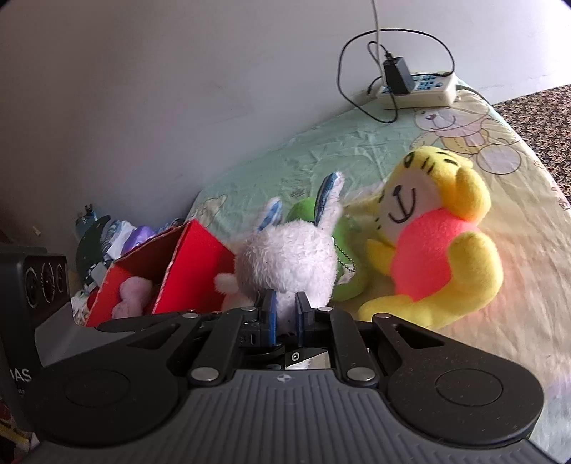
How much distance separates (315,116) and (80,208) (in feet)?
3.652

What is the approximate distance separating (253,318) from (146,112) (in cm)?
73.1

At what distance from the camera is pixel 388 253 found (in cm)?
23.9

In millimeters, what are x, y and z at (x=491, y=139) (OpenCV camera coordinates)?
(285, -133, 271)

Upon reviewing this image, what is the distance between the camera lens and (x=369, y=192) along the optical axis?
36.0cm

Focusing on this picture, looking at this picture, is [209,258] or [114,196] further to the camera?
[114,196]

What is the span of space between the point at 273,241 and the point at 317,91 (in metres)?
0.514

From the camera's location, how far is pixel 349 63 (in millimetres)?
475

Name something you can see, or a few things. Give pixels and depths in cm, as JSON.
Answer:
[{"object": "white bunny", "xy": [286, 257], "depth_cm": 14.3}, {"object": "pink plush", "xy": [132, 293], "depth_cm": 41.2}, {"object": "red box", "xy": [200, 257], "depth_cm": 32.1}]

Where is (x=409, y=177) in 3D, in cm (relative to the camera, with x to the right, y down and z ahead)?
(10.9, -5.0, 21.6)

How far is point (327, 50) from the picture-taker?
0.461 meters

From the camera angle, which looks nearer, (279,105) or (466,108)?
(466,108)

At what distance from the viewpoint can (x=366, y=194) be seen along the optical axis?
361mm

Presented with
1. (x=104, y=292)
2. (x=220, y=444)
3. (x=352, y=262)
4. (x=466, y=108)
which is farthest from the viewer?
(x=104, y=292)

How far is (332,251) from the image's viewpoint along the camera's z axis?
157 millimetres

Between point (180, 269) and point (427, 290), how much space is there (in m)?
0.254

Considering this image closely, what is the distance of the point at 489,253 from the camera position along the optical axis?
12.8 centimetres

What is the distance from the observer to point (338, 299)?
25.5 centimetres
